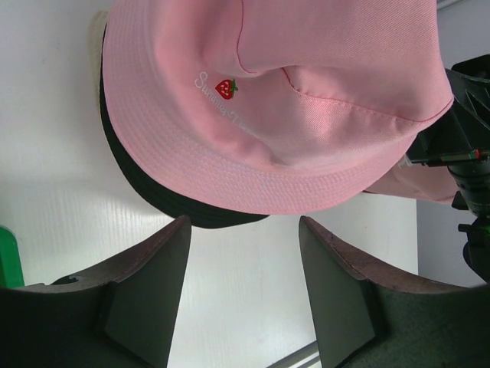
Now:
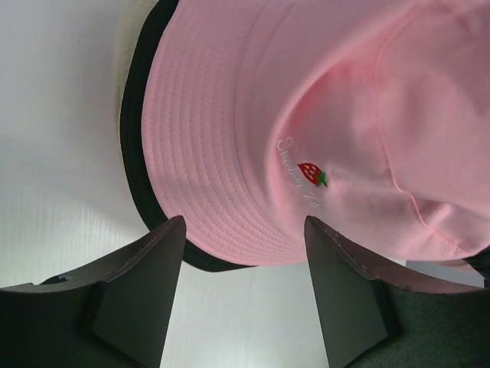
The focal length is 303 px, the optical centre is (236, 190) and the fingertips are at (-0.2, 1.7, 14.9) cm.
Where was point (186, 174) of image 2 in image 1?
[152, 147]
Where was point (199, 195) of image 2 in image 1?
[170, 160]
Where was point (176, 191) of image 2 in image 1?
[155, 163]
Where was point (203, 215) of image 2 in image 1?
[184, 174]
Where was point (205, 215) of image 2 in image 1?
[186, 174]
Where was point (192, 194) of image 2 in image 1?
[166, 161]
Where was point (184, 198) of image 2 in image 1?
[163, 166]
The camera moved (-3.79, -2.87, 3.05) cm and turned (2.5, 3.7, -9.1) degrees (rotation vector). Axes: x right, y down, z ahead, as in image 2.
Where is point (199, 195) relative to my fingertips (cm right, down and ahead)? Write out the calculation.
Match in image 1: (170, 160)
Lens distortion: small
Corrected for the turn = (170, 160) rotated by (-2.5, -3.7, 9.1) degrees = (154, 161)
Shift in x = 154 - 199 = -45 px
Pixels from centre = 154 - 236 = -82 px
Depth = (focal length × move right - pixels from centre × move ahead) / shift = (303 × (-3.79) - (-82) × 3.05) / (-45) = (-1148.37 - (-250.1)) / (-45) = -898.27 / (-45) = 20.0 cm
Right of the camera = (x - centre x) × depth / focal length = (199 - 236) × 20.0 / 303 = -2.4 cm
Down from the camera = (y - centre y) × depth / focal length = (195 - 190) × 20.0 / 303 = 0.3 cm
Offset = (right, down, depth) - fingertips = (-2.4, 0.3, 20.0) - (-0.2, 1.7, 14.9) = (-2.2, -1.4, 5.1) cm
Between the fingers? no
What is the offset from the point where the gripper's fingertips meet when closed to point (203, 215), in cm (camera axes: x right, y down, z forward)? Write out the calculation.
Match in image 1: (184, 174)
Lens distortion: small
Corrected for the turn = (184, 174) rotated by (-2.5, -3.7, 9.1) degrees = (166, 177)
Shift in y = 177 - 215 = -38 px
Pixels from centre = 177 - 190 = -13 px
Depth = (focal length × move down - pixels from centre × move ahead) / shift = (303 × (-2.87) - (-13) × 3.05) / (-38) = (-869.61 - (-39.65)) / (-38) = -829.96 / (-38) = 21.8 cm
Right of the camera = (x - centre x) × depth / focal length = (203 - 236) × 21.8 / 303 = -2.4 cm
Down from the camera = (y - centre y) × depth / focal length = (215 - 190) × 21.8 / 303 = 1.8 cm
Offset = (right, down, depth) - fingertips = (-2.4, 1.8, 21.8) - (-0.2, 1.7, 14.9) = (-2.2, 0.1, 6.9) cm
Between the fingers? no
